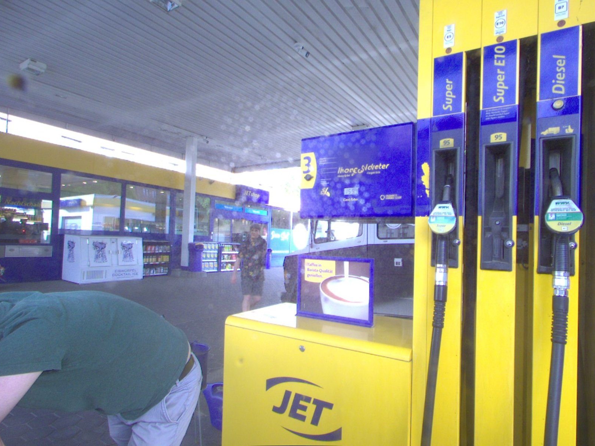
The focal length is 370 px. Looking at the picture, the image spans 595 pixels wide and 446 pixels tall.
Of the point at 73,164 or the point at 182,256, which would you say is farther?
the point at 182,256

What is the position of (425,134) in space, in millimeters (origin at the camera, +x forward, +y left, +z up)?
(1421, -493, 329)

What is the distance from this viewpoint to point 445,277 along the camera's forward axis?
4.95 metres

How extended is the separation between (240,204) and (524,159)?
54.1 feet

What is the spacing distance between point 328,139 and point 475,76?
0.52 meters

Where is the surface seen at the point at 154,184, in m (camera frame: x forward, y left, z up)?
(12.08, 4.74, 1.23)

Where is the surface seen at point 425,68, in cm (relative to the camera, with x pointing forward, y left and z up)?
(118, -41, 48)

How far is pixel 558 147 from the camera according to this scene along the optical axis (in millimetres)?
1454

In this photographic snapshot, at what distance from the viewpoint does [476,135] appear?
113cm

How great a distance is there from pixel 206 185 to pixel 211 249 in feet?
7.77

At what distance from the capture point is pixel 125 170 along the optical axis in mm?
11213

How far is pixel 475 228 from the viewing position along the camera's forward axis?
1117mm

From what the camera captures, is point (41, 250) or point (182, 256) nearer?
point (41, 250)

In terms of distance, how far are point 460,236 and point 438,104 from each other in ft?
1.42

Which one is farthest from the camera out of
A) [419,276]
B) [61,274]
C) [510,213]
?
[61,274]

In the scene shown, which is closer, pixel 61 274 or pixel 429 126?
pixel 429 126

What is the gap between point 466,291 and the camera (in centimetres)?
482

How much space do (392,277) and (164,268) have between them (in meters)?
8.78

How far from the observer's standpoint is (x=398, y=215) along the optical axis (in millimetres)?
1465

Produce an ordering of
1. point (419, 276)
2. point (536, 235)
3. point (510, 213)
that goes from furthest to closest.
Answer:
point (419, 276) → point (510, 213) → point (536, 235)

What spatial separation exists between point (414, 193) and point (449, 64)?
0.46m

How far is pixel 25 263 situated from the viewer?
9.07 m

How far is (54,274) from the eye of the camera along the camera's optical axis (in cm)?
963
